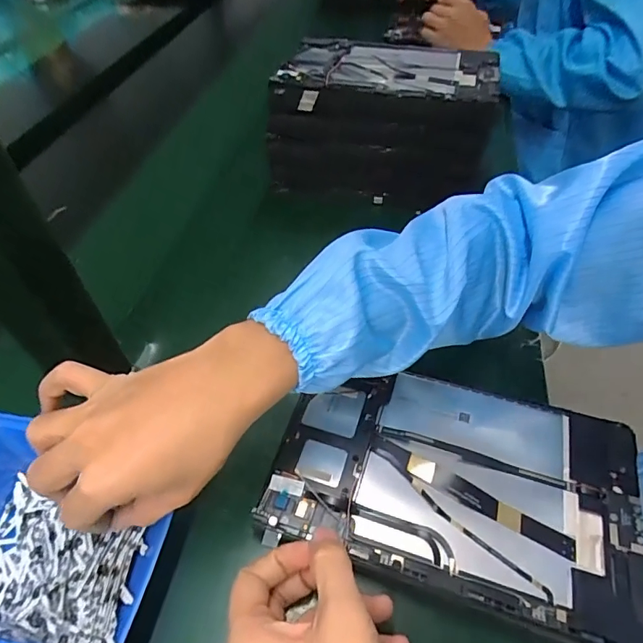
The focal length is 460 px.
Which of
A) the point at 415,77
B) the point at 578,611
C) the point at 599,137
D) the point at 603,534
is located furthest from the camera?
the point at 599,137

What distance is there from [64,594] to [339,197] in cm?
46.8

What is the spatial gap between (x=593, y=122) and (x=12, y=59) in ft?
5.424

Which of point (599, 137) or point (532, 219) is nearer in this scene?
point (532, 219)

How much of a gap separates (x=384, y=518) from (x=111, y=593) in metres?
0.171

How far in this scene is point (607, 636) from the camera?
257mm

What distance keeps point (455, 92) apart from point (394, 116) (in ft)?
0.208

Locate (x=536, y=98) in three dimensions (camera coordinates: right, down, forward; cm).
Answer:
(31.6, -32.7, 67.7)

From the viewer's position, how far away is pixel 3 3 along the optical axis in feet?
4.352

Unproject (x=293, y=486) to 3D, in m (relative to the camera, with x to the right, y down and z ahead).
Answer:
(-0.019, 0.112, 0.313)

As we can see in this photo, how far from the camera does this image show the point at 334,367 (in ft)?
0.896

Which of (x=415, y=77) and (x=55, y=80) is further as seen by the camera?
(x=55, y=80)

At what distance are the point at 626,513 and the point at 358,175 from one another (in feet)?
1.349

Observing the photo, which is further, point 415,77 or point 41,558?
point 415,77

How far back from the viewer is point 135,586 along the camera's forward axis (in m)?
0.280

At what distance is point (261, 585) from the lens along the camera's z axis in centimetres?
26.0

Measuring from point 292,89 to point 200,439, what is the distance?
392mm

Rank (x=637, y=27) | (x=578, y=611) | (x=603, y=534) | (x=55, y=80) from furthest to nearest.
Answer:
(x=55, y=80) → (x=637, y=27) → (x=603, y=534) → (x=578, y=611)

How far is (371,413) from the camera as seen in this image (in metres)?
0.348

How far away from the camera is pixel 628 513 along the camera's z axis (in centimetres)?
29.7

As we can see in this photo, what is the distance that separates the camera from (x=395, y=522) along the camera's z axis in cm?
29.9

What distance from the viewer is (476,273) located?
0.313 metres

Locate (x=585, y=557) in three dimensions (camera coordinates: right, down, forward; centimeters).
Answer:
(16.3, 14.6, 28.4)
